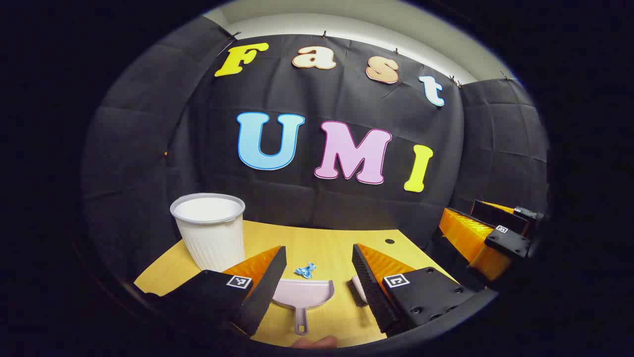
(1) Is the yellow desktop near x=322, y=248 more distant from the camera than 100 centimeters? Yes or no?
Solution: no
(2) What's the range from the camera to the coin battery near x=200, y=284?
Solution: no coin battery in this image
(3) Estimate the camera's range to the spot at x=359, y=223.
Solution: approximately 72.2 centimeters
